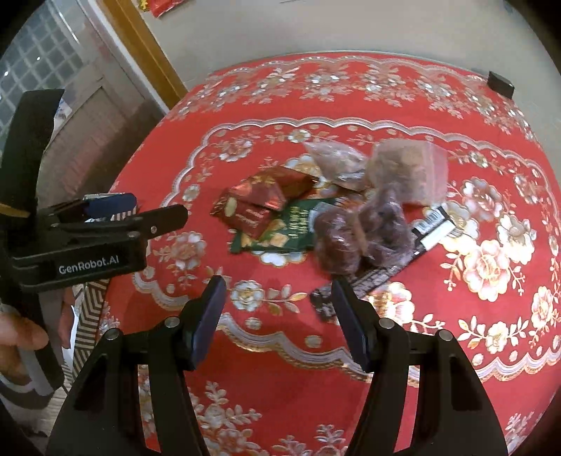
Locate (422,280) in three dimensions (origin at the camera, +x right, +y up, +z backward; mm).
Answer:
(116, -40, -142)

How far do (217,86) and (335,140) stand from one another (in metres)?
0.377

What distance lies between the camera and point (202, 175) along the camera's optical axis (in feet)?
0.883

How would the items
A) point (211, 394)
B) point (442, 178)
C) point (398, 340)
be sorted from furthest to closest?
point (211, 394) → point (442, 178) → point (398, 340)

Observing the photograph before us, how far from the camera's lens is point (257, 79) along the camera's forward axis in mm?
378

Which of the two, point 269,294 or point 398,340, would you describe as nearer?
point 398,340

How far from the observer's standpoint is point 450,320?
0.118 m

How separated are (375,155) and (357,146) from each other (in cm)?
8.4

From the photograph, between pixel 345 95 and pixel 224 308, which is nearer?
pixel 224 308

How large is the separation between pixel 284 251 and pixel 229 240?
0.059 m

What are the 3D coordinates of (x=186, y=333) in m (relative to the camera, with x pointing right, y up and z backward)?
(-0.035, -0.040, -0.070)

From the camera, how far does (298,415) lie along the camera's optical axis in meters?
0.121

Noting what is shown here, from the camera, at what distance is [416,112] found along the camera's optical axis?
22.2cm

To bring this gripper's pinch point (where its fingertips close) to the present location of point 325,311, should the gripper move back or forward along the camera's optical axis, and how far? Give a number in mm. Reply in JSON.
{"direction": "forward", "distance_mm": 23}

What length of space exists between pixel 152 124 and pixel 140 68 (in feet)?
0.713

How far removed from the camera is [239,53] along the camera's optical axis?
0.461 meters

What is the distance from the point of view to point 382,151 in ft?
0.443

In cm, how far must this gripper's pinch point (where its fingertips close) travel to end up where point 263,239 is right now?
6.6

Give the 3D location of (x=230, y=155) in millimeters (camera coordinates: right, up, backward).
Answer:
(-62, 99, -271)

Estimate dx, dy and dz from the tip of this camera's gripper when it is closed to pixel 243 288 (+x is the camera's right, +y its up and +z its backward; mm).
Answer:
(-31, -15, -54)

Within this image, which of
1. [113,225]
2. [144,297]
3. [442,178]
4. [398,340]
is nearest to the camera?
[398,340]

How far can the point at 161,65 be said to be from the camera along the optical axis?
19.45 inches

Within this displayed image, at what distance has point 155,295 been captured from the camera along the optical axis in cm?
20.6

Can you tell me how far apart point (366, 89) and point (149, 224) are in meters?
0.345

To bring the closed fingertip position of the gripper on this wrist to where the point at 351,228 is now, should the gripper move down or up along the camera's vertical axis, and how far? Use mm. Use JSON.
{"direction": "up", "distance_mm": 37}

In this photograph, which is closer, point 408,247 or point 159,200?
point 408,247

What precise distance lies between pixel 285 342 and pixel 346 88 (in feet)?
1.167
